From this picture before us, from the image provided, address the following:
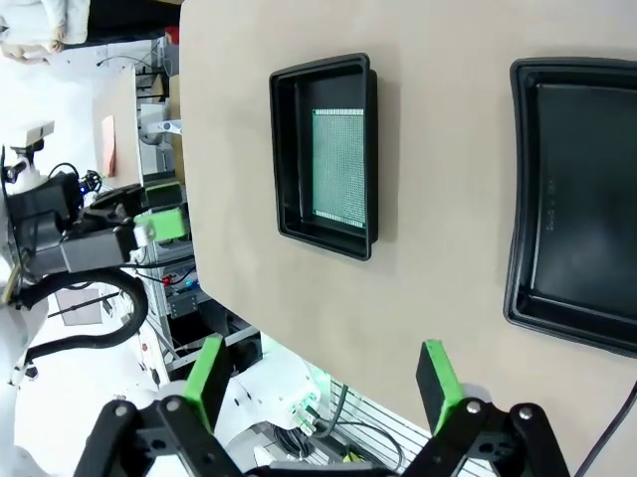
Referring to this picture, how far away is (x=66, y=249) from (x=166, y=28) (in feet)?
8.481

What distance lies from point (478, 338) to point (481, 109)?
0.198 m

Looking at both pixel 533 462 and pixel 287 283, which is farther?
pixel 287 283

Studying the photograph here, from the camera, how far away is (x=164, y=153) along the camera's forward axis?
252.4 cm

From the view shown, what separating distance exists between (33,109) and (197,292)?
7.152 feet

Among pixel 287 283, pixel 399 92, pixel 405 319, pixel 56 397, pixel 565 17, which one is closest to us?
pixel 565 17

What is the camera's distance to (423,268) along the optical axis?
32.4 centimetres

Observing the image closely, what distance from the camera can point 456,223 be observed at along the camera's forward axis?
0.288m

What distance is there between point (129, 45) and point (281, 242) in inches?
126.95

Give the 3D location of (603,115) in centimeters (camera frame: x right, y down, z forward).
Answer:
(19.4, -9.0, 17.5)

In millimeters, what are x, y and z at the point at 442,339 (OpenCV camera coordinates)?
(120, 89, 325)

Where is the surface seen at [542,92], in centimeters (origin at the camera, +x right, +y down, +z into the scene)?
(16.0, -11.1, 20.3)

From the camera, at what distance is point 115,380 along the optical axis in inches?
109.14

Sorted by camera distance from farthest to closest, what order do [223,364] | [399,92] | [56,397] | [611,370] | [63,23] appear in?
[56,397], [63,23], [399,92], [611,370], [223,364]

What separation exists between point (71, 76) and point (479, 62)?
3.270 m

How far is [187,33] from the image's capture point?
0.535 meters

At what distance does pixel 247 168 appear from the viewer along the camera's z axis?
0.489 m

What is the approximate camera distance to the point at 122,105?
137.8cm

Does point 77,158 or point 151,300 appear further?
point 77,158

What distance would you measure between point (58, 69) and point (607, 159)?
11.178 feet

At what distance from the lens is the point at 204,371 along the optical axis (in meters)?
0.115

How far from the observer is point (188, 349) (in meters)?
2.525

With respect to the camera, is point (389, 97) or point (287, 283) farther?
point (287, 283)
